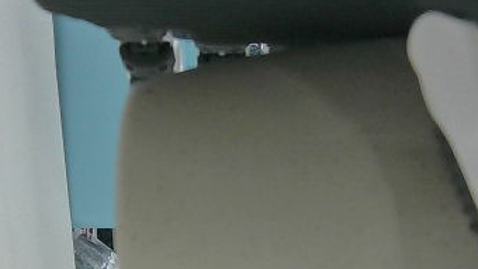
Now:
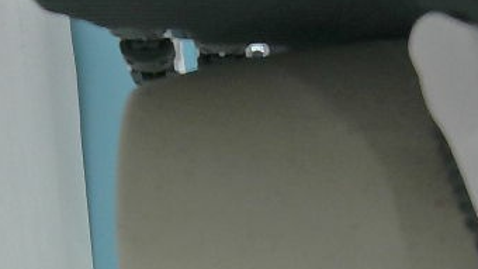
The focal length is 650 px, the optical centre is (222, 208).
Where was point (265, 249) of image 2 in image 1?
moved
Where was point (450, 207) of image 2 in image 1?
moved
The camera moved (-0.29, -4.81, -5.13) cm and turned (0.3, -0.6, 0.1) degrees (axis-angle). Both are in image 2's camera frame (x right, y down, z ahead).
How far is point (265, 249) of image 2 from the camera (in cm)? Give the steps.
Same point in image 1: it moved, so can't triangulate
Depth ≈ 10.8 cm
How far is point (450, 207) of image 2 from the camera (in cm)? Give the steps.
Same point in image 1: it moved, so can't triangulate
Depth ≈ 10.0 cm
